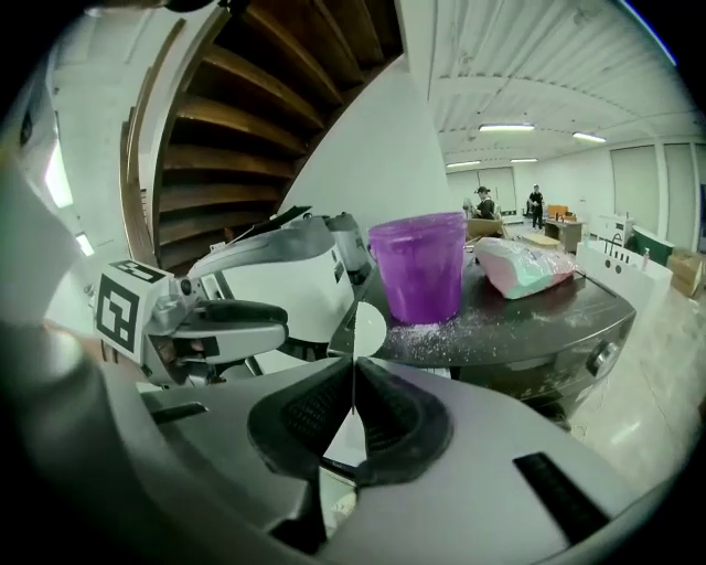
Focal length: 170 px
Going by depth from the camera, is the spot at [232, 273] the nearer one relative to the tub at [419, 269]?

No.

What's the distance from my viewpoint to the spot at [381, 129]? Round it.

The spot at [381, 129] sits 120 cm from the camera.

What's the straight distance from the tub at [419, 269] over to the spot at [457, 190]? Round it.

Taking depth into account, the tub at [419, 269] and the spot at [457, 190] are 584 cm apart.

How far away does the spot at [457, 190] sit from the point where this was shot? Round it.

Seen from the camera, the spot at [457, 190] lies at a depth of 440 cm.

Going by depth from the camera, is the spot at [398, 361] the nearer one relative to the spot at [225, 263]?

Yes.

How far back from the lens is the spot at [249, 341]? Round it.

The spot at [249, 341] lies at roughly 13 cm from the camera.

How far do you reckon the spot at [381, 129] is from the spot at [225, 263]? Round it.

The straight-line distance between the spot at [381, 129] and the spot at [225, 263] is 161 cm.

